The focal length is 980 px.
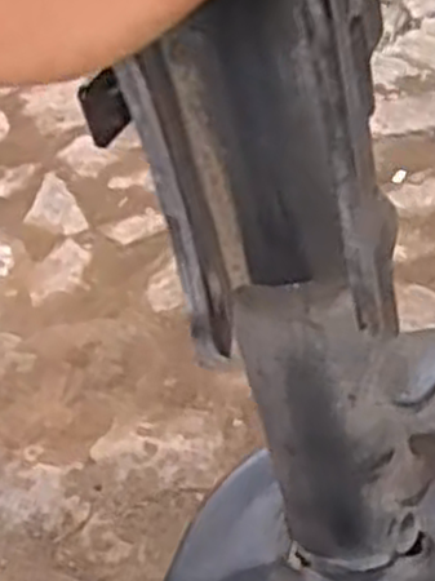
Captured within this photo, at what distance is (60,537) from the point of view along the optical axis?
44.18 inches

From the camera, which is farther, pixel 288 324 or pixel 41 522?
pixel 41 522

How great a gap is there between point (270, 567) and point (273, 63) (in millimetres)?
219

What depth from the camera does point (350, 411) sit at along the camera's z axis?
12.40 inches

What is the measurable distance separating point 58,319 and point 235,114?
3.871ft

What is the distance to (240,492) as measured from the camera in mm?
418

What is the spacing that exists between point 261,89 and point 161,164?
3.9 centimetres

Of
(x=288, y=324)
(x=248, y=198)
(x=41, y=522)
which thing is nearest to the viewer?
(x=248, y=198)

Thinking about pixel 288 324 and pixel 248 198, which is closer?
pixel 248 198

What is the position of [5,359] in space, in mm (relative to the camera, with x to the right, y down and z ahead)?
(-286, 96, 1373)

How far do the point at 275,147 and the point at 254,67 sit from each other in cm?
2.4

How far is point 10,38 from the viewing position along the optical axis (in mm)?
173

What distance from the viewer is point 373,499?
343 mm

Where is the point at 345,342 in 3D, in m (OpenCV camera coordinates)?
(0.039, 0.016, 0.300)

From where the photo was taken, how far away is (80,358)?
135.2cm

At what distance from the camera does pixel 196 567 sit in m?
0.399

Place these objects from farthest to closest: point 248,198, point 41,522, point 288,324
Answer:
1. point 41,522
2. point 288,324
3. point 248,198

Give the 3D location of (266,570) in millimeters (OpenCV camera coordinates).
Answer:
(19, 112, 386)

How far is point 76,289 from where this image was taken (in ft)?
4.694

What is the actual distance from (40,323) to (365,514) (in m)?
1.105

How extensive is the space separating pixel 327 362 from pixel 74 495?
91.2cm

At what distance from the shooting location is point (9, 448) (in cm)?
125.7
